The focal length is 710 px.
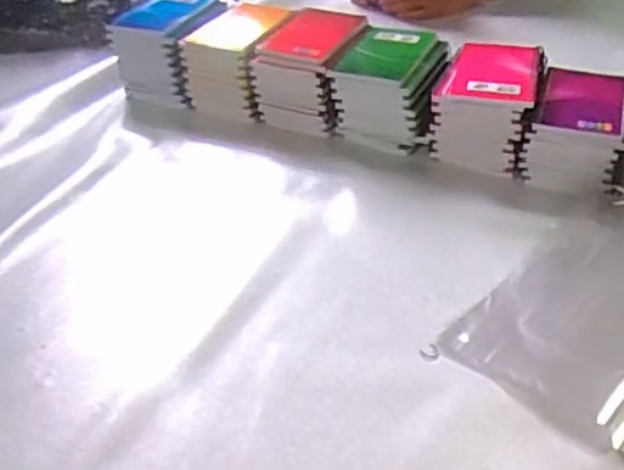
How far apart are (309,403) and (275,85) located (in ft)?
1.300

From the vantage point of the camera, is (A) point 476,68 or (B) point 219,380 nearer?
(B) point 219,380

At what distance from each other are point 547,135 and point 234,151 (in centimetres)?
32.5

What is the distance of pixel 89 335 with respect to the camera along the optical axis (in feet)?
1.801

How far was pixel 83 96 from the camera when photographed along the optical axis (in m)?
0.841

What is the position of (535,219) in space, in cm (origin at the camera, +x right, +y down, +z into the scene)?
(21.0, -1.4, 66.1)

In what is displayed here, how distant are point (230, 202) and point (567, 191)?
0.329 m

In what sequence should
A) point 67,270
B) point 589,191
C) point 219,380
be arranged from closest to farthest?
point 219,380 < point 67,270 < point 589,191

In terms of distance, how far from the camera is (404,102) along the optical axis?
70.2 centimetres

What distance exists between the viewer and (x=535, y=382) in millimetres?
500

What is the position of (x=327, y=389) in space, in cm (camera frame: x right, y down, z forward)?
(1.1, 11.1, 50.9)

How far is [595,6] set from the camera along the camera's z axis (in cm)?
102.9

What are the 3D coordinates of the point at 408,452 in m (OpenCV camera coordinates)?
(0.063, 0.143, 0.462)

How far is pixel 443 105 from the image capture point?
2.298ft

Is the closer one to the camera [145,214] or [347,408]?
[347,408]

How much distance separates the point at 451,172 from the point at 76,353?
405mm

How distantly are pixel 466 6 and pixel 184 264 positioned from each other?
65.6 centimetres

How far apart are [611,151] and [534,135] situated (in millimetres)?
69

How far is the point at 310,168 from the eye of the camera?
74.7cm

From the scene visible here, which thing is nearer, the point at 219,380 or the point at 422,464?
the point at 422,464

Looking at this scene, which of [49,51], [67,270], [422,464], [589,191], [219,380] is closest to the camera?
[422,464]

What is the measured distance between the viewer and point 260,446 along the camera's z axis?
47.2cm

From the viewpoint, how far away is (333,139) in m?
0.777
